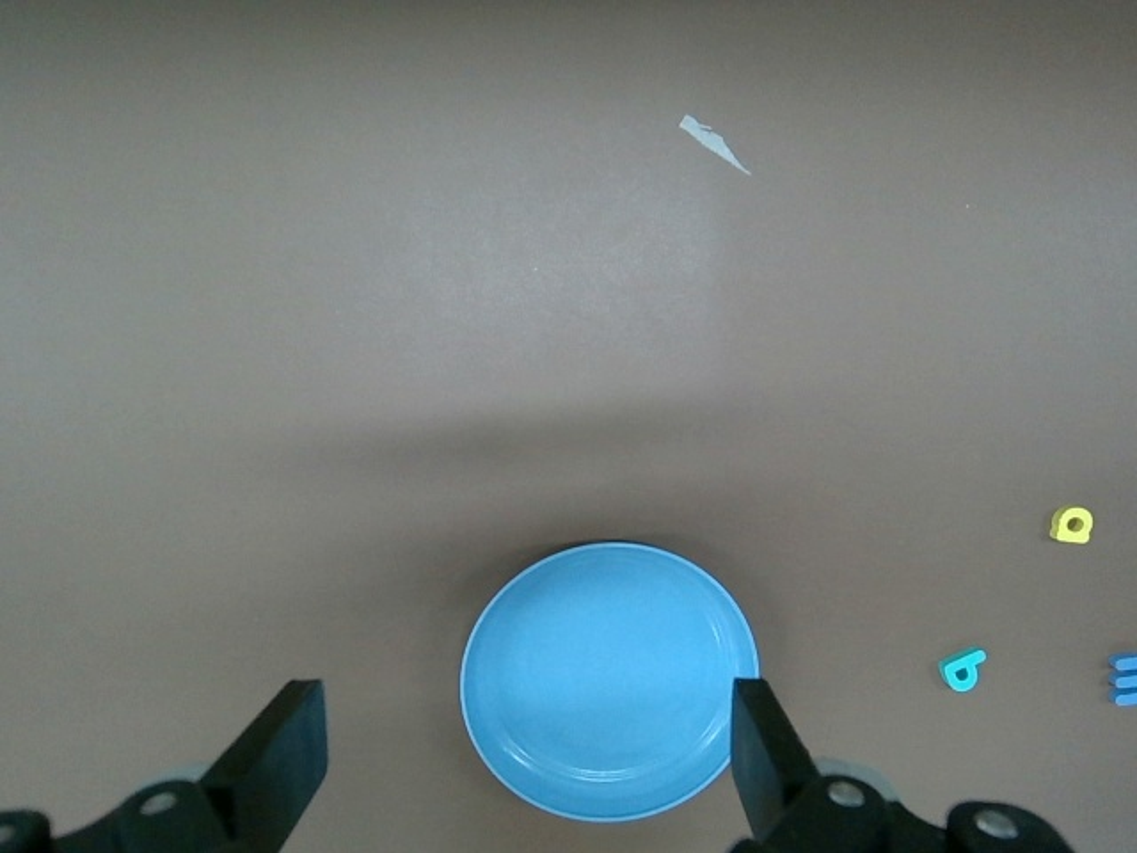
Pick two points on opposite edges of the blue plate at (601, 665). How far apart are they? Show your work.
Physical size: about 19.4 cm
Opposite edges: (559, 815), (650, 547)
Size in pixels = sqrt((650 - 559)^2 + (815 - 547)^2) = 283 px
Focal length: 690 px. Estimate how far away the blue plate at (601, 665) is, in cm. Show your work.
Distance from the camera = focal length * physical size / size in pixels = 690 * 19.4 / 283 = 47.3 cm
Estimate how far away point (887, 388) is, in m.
0.456
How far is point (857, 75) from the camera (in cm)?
42.6
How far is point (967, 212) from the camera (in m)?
0.441
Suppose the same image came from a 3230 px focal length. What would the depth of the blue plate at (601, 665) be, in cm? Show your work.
Distance from the camera = focal length * physical size / size in pixels = 3230 * 19.4 / 283 = 221.4 cm
